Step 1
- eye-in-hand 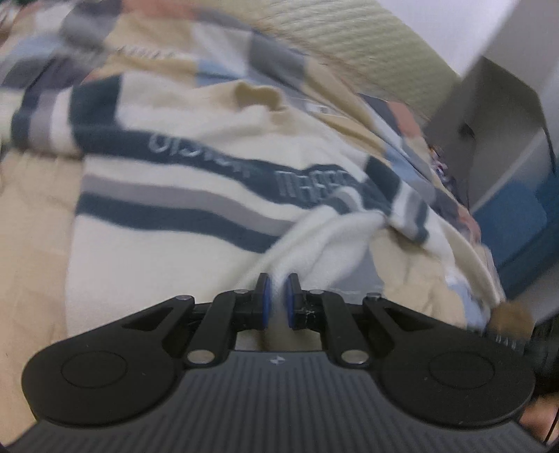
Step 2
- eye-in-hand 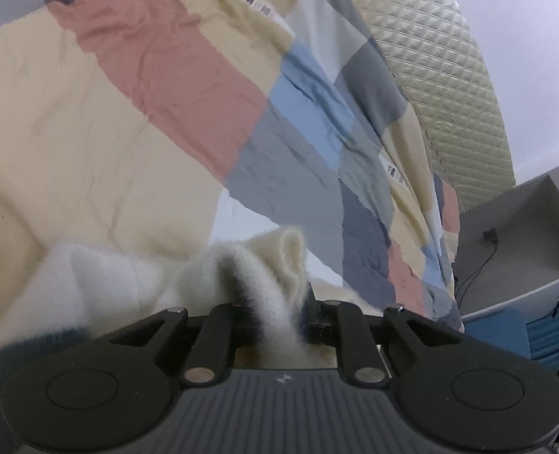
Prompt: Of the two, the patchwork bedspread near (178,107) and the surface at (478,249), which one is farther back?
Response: the surface at (478,249)

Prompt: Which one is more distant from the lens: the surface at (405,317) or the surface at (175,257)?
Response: the surface at (175,257)

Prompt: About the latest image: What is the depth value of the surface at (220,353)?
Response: ~7.0 centimeters

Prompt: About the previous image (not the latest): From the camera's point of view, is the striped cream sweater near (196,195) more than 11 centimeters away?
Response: yes

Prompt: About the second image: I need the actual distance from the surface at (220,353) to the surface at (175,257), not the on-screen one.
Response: ~11.4 centimeters

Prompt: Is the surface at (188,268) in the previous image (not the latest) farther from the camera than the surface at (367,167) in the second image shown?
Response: no

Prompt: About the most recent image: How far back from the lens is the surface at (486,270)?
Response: ~141.5 centimeters

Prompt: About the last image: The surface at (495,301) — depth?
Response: ~128.6 centimeters

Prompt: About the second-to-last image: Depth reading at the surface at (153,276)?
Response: ~18.8 centimeters

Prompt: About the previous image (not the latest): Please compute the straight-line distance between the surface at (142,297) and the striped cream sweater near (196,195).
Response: ~11.6 centimeters

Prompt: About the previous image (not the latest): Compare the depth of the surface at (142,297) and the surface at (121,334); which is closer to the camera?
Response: the surface at (121,334)

